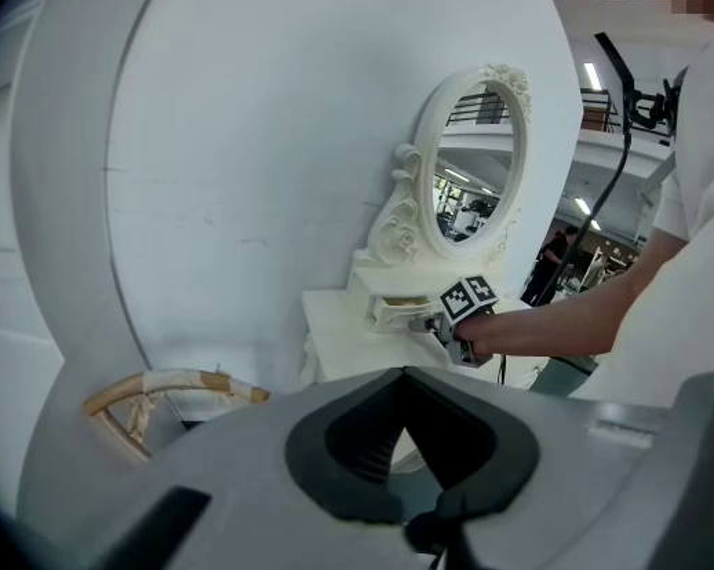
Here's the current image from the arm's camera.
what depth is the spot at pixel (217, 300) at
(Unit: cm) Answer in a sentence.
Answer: In this image, the depth of the spot at pixel (217, 300) is roughly 51.7 centimetres.
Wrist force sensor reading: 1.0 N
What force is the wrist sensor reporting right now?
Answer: 1.0 N
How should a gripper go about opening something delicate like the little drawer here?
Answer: Grip its front gently and pull it straight out slowly so nothing tips or gets scratched.
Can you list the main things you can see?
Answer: I can see a white vanity with an oval mirror, a curved wooden chair back, a person's arm holding a device with black-and-white markers, and a dark gripper.
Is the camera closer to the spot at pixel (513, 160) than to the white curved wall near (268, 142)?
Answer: No.
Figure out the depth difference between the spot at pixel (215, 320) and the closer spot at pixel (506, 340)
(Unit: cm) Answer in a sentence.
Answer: The spot at pixel (215, 320) is farther from the camera than the spot at pixel (506, 340) by 26.8 centimetres.
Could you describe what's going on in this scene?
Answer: A person in a white top is reaching toward an ornate cream-white vanity with a handheld device that carries black-and-white square markers. Behind the vanity is a plain pale wall, and on the right a large indoor space opens up with ceiling lights and another person in dark clothes. The jaws of a dark gripper fill the bottom of the view.
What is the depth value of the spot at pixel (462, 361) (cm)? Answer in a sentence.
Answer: Relative to the camera, the spot at pixel (462, 361) sits at a depth of 33.9 centimetres.
